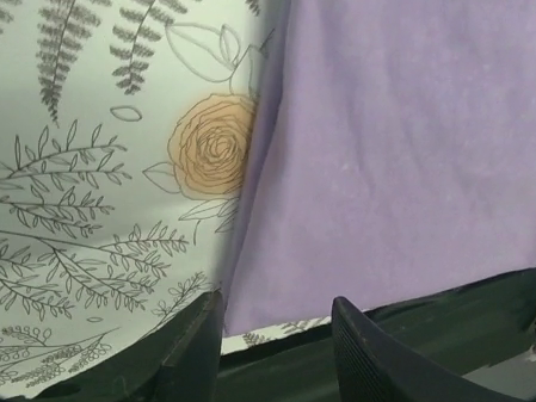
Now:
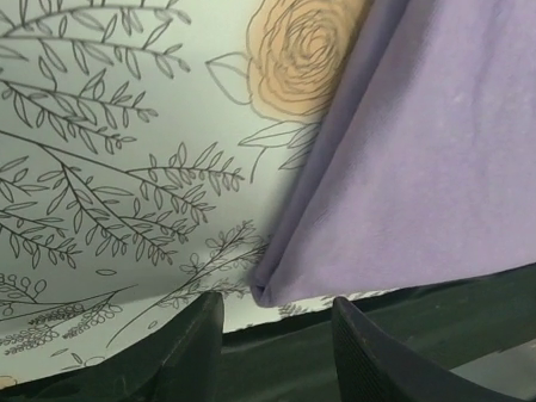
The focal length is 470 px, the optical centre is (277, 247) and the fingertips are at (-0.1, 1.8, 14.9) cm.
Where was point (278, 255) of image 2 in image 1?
[227, 296]
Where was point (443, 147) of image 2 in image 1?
[344, 202]
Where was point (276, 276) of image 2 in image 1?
[228, 312]
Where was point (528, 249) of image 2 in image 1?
[460, 271]
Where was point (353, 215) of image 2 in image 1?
[277, 260]
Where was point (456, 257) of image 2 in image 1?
[388, 284]
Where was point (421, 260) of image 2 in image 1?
[355, 289]
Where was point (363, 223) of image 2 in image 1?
[289, 266]
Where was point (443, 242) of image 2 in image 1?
[371, 273]
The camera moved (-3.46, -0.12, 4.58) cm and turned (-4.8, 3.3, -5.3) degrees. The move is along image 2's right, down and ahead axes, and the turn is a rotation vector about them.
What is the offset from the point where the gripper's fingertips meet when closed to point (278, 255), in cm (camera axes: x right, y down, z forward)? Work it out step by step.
Same point in image 1: (227, 296)
Lens distortion: small
Corrected for the turn = (227, 296) rotated by (4.8, -3.3, 5.3) degrees = (197, 251)
Parallax in x = 197 - 278 = -81 px
Pixels from centre = 197 - 277 = -80 px
Depth = (focal length * move right - pixels from centre * move ahead) / parallax = (470 * (-3.46) - (-80) * 4.58) / (-81) = (-1626.2 - (-366.4)) / (-81) = -1259.8 / (-81) = 15.6 cm
Right of the camera = (x - centre x) * depth / focal length = (278 - 277) * 15.6 / 470 = 0.0 cm
Down from the camera = (y - centre y) * depth / focal length = (255 - 247) * 15.6 / 470 = 0.3 cm
Offset = (right, down, depth) - fingertips = (0.0, 0.3, 15.6) - (-0.1, 1.8, 14.9) = (0.1, -1.5, 0.7) cm
Would closing now pinch that exact spot? no
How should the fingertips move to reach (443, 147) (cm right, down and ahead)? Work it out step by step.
Same point in image 1: (344, 202)
Lens distortion: small
Corrected for the turn = (344, 202) rotated by (4.8, -3.3, 5.3) degrees = (323, 168)
Parallax in x = 323 - 443 = -120 px
Pixels from centre = 323 - 277 = 46 px
Depth = (focal length * move right - pixels from centre * move ahead) / parallax = (470 * (-3.46) - 46 * 4.58) / (-120) = (-1626.2 - 210.68) / (-120) = -1836.88 / (-120) = 15.3 cm
Right of the camera = (x - centre x) * depth / focal length = (443 - 277) * 15.3 / 470 = 5.4 cm
Down from the camera = (y - centre y) * depth / focal length = (147 - 247) * 15.3 / 470 = -3.3 cm
Offset = (right, down, depth) - fingertips = (5.4, -3.3, 15.3) - (-0.1, 1.8, 14.9) = (5.5, -5.1, 0.4) cm
Would closing now pinch that exact spot? no
